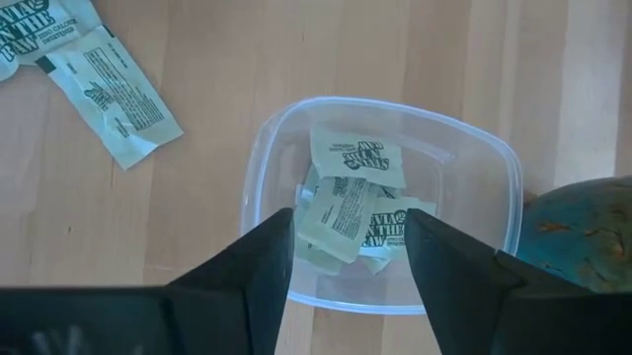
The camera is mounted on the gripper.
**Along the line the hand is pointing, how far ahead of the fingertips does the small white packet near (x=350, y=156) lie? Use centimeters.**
About 7.3 cm.

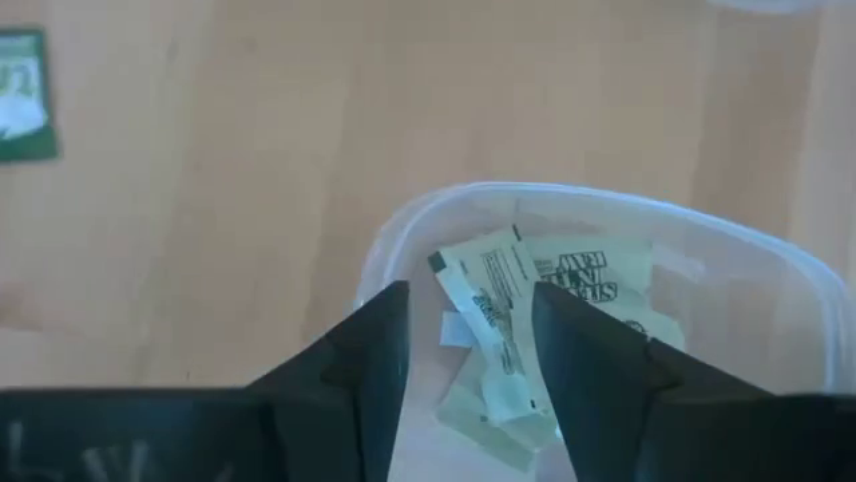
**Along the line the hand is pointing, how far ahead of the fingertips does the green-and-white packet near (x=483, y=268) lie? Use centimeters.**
About 4.1 cm.

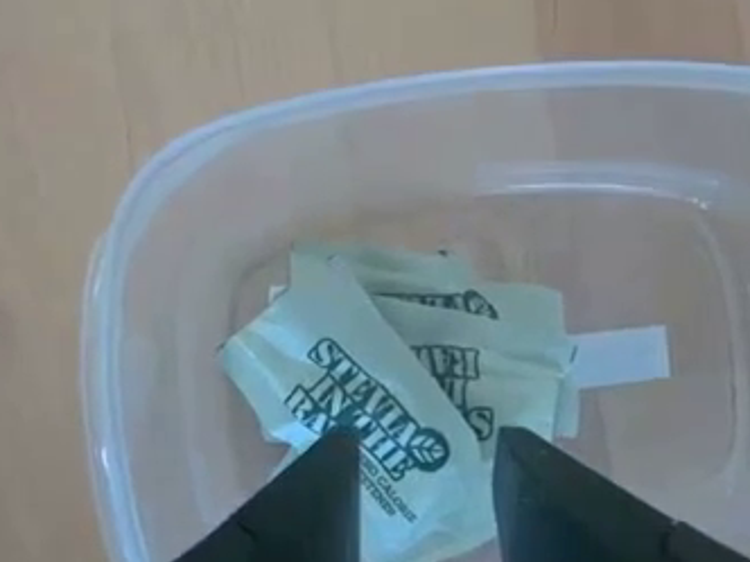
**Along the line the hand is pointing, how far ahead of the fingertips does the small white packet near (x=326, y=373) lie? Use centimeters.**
About 3.7 cm.

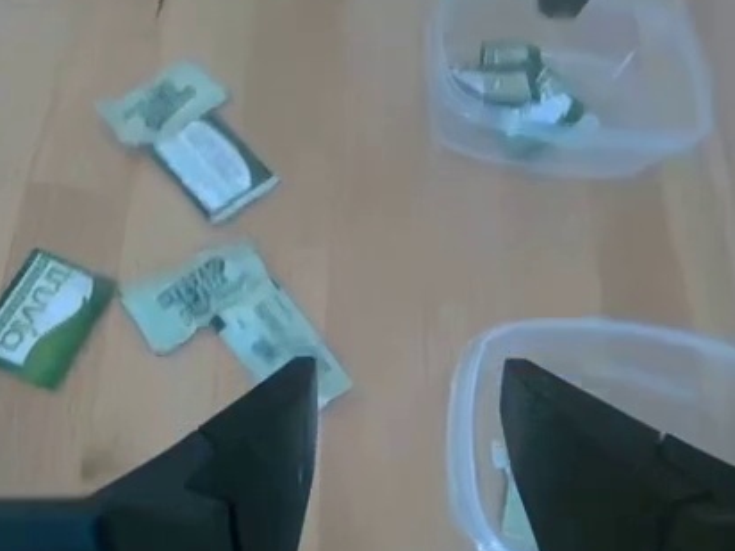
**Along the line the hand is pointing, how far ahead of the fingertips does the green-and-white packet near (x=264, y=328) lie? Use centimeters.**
About 14.0 cm.

